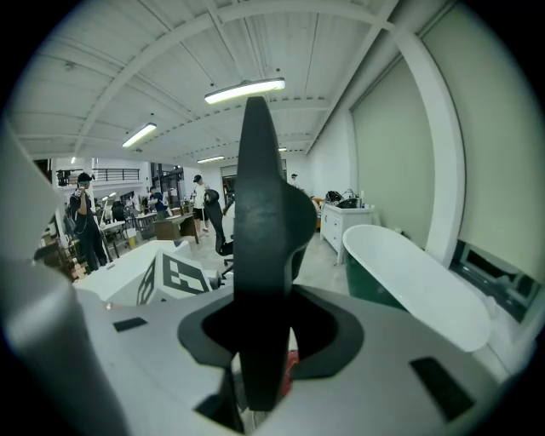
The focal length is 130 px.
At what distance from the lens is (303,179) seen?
15.056ft

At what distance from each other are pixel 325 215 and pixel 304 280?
117.6cm

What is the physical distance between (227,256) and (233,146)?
3.792m

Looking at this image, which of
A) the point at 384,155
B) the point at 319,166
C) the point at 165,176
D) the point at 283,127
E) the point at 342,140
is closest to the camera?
the point at 384,155

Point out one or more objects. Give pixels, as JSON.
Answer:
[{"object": "black nozzle", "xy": [260, 256]}]

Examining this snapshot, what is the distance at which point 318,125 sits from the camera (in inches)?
117.40

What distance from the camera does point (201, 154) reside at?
4.096 meters

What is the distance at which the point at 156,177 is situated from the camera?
4240 mm

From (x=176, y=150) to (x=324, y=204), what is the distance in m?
4.906

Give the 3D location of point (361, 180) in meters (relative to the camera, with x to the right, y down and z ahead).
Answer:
(1.504, -0.665, 1.907)

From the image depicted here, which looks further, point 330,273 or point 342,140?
point 342,140

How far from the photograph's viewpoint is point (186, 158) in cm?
410.9

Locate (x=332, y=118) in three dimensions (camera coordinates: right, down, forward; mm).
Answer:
(1334, -2288, 2325)

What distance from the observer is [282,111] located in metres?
2.141

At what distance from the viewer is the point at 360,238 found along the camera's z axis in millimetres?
1081

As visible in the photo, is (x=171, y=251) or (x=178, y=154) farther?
(x=178, y=154)

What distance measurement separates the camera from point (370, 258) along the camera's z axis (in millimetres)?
1029

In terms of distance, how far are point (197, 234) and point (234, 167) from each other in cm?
263.4
